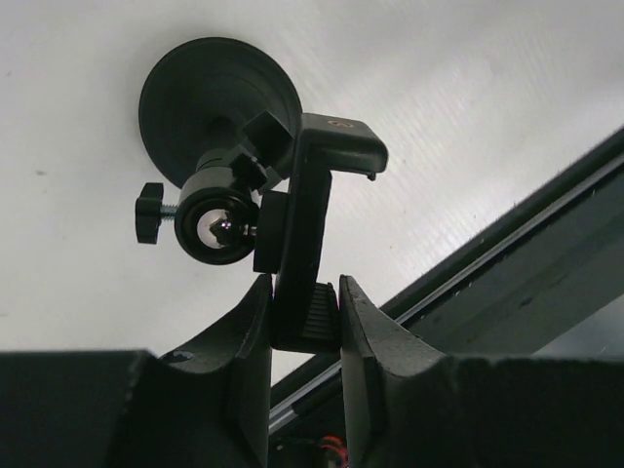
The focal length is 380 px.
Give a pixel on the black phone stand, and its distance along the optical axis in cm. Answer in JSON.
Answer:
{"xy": [303, 209], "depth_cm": 10.4}

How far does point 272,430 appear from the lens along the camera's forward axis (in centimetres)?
40.0

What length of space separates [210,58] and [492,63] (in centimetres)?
20.6

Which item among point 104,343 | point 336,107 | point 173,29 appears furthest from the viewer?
point 104,343

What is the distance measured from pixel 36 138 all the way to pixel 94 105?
0.154 ft

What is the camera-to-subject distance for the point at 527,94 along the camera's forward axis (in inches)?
11.76

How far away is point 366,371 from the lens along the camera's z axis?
0.225 feet

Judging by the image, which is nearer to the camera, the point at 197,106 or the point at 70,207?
the point at 197,106

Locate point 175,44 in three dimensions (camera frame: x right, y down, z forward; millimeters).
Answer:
(-92, -130, 251)

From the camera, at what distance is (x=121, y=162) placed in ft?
0.904

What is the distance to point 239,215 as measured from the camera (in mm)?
120

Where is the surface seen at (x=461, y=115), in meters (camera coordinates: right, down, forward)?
(0.115, -0.097, 0.298)

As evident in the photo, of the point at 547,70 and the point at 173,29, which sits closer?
the point at 173,29

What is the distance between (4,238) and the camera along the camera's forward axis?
285 mm

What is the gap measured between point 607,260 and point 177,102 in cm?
41.2

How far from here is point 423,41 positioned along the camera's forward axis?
27.2 centimetres

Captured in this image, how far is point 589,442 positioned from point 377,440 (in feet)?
0.136

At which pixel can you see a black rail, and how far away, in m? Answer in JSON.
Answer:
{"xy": [507, 264], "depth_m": 0.359}

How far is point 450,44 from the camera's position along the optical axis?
0.276 metres
